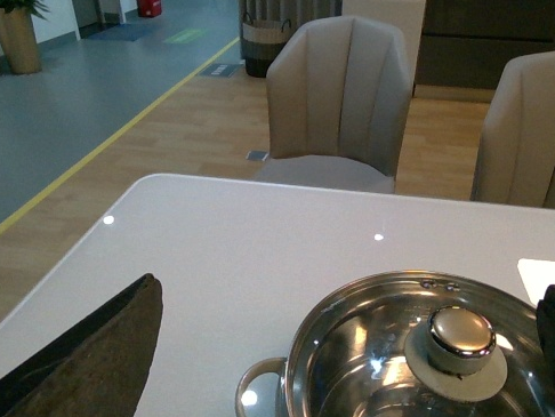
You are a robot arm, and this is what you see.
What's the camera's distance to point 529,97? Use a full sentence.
Measured from the camera, point 529,97 is 1094 millimetres away.
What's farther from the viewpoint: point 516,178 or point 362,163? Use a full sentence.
Of point 516,178 and point 362,163, the camera is farther from point 362,163.
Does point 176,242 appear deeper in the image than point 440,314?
Yep
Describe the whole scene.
A shiny metal pot with a lid sits on a glossy white table, with dark gripper fingers at the edges of the view. Two padded chairs stand on the far side of the table. Beyond them, a wood-look floor meets a blue-grey floor along a yellow line.
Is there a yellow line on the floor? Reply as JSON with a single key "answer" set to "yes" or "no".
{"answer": "yes"}
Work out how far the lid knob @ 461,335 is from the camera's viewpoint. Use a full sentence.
The z-distance from the camera to the lid knob @ 461,335 is 298 millimetres.
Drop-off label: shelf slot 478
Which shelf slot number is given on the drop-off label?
The drop-off label gives shelf slot 478.
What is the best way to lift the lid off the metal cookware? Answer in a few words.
Grip the knob and lift straight up.
